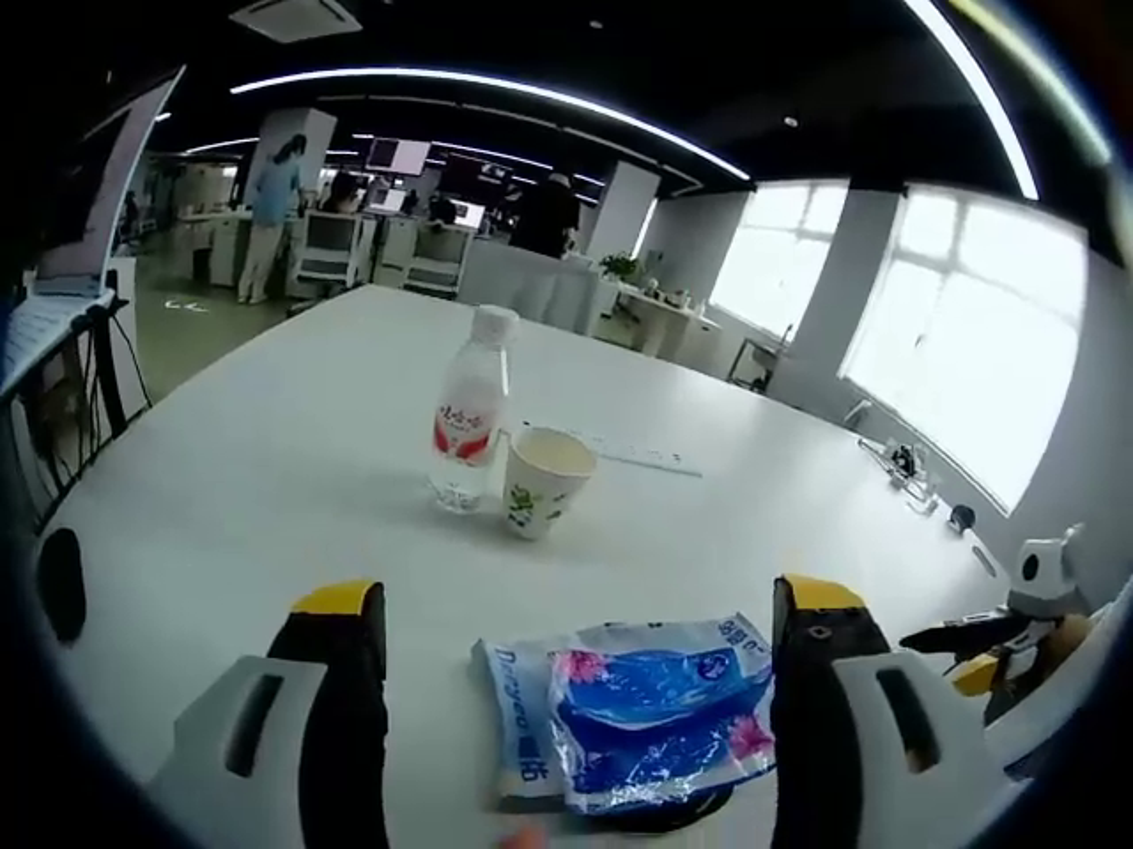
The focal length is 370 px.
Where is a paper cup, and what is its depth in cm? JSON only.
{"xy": [537, 490], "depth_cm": 28.1}
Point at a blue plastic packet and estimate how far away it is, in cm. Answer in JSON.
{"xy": [650, 726], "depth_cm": 13.8}
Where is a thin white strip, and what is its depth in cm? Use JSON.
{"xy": [585, 105], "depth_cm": 294.4}
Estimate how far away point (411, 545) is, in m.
0.260
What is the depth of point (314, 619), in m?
0.069
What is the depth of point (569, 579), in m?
0.287
